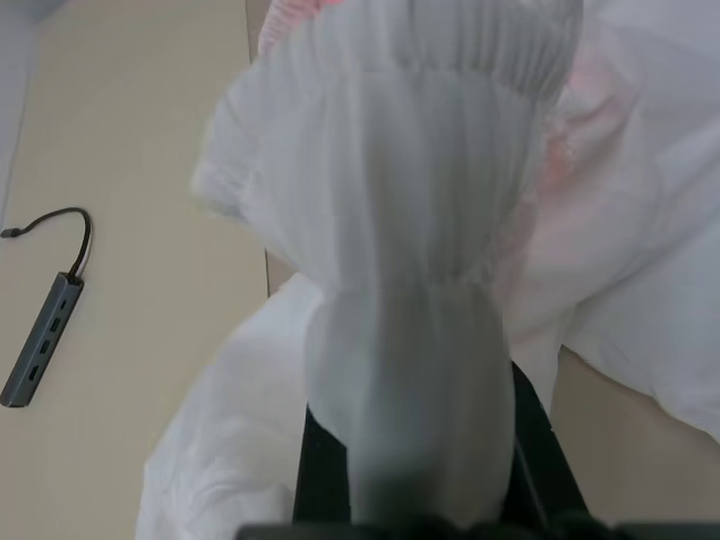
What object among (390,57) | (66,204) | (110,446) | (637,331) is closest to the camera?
(390,57)

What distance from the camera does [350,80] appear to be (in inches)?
2.48

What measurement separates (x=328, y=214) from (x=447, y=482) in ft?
0.137

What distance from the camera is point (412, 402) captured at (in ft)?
0.204

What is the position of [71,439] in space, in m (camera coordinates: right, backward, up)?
(-0.212, -0.322, -0.125)

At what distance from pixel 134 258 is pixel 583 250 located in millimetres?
317

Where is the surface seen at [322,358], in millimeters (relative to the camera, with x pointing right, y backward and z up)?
(-6, -67, -13)

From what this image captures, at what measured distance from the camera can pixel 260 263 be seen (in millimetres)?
268

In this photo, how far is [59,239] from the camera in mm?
423

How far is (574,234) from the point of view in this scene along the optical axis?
6.05 inches

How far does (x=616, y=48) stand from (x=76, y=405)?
401 millimetres

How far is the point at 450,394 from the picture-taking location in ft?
0.208

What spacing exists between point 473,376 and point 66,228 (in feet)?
1.534

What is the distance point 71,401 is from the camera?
337 mm

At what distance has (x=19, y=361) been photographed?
372 millimetres

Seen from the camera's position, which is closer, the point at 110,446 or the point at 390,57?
the point at 390,57

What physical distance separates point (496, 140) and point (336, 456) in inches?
2.05

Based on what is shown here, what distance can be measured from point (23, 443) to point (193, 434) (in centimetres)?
25.6

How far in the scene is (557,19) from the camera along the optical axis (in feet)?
0.236

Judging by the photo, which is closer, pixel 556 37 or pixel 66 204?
pixel 556 37

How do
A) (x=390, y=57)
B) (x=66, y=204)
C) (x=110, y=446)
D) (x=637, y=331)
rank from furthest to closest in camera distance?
(x=66, y=204), (x=110, y=446), (x=637, y=331), (x=390, y=57)

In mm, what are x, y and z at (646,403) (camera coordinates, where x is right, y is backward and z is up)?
(98, -150, -46)

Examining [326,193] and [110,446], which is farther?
[110,446]
